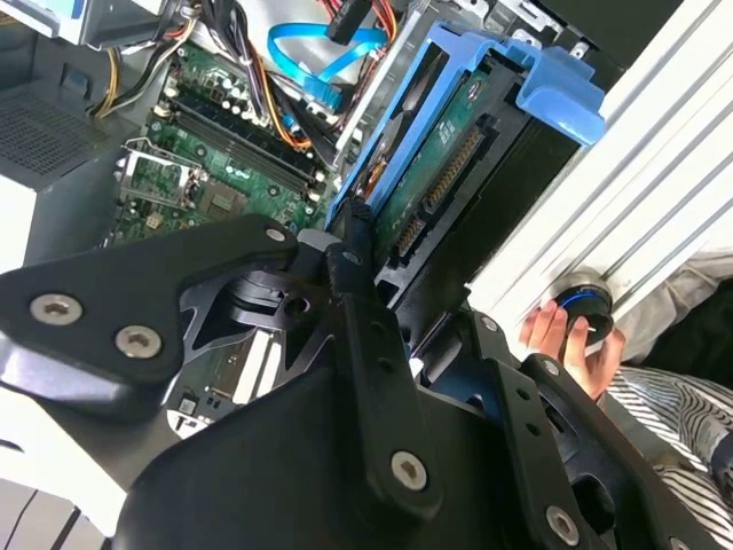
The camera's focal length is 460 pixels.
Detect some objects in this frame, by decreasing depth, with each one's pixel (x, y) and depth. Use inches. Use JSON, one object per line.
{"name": "white aluminum profile", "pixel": [631, 207], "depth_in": 17.8}
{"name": "green motherboard", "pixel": [181, 181], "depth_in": 16.9}
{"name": "blue flat cable", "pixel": [317, 86], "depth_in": 8.7}

